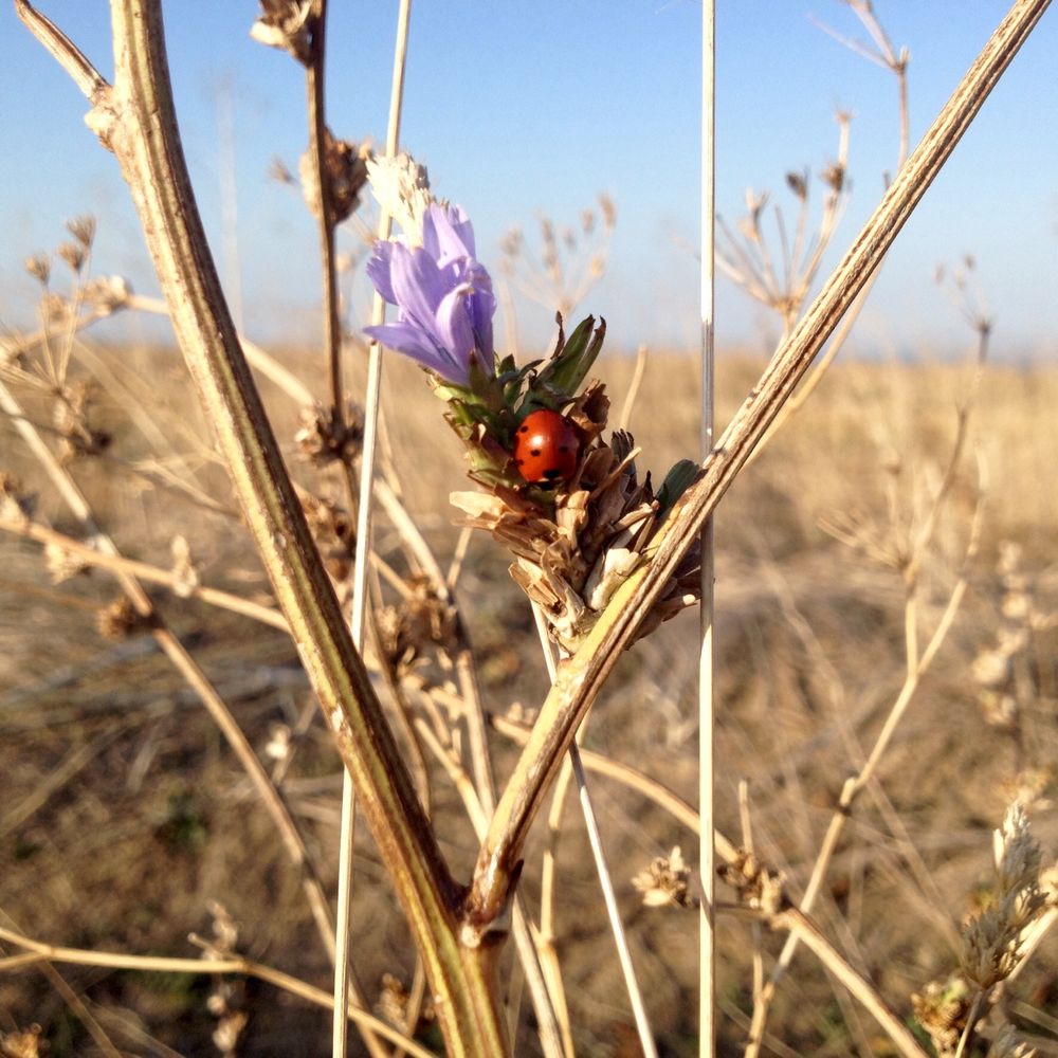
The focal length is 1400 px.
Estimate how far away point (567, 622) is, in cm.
11.9
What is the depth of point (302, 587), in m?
0.113
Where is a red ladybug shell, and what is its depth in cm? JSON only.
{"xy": [546, 448], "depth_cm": 11.5}
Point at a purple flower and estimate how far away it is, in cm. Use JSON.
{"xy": [436, 297], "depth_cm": 11.9}
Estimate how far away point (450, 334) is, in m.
0.117
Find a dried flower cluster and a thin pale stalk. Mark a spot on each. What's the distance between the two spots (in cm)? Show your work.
Dried flower cluster: at (500, 397), depth ≈ 12.1 cm
Thin pale stalk: at (631, 783), depth ≈ 18.5 cm
Difference in the image plane ≈ 4.8 cm
Depth difference = 18.5 - 12.1 = 6.4 cm
Straight-line distance = sqrt(difference in the image plane^2 + depth difference^2) = sqrt(4.8^2 + 6.4^2) = 8.0 cm
